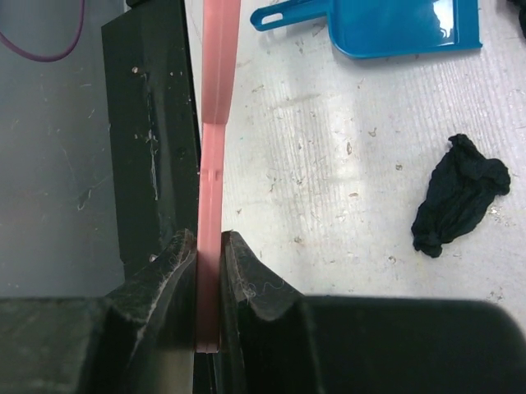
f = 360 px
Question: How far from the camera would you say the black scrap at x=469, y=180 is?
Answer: 10.5 in

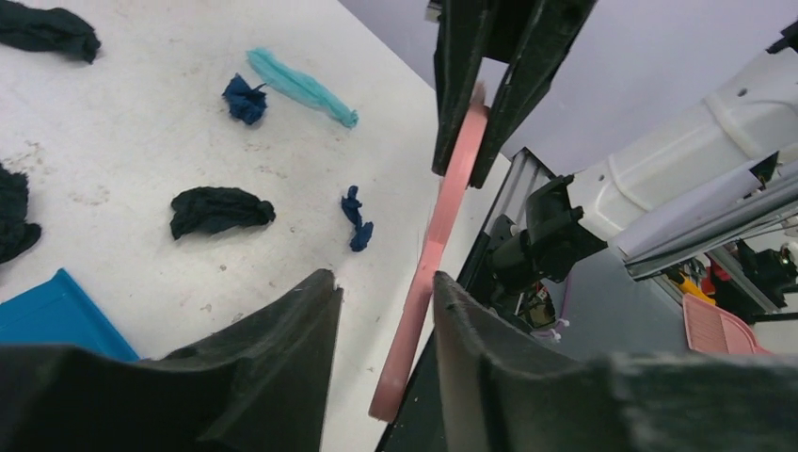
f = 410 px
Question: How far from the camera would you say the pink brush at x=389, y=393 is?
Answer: 5.2 in

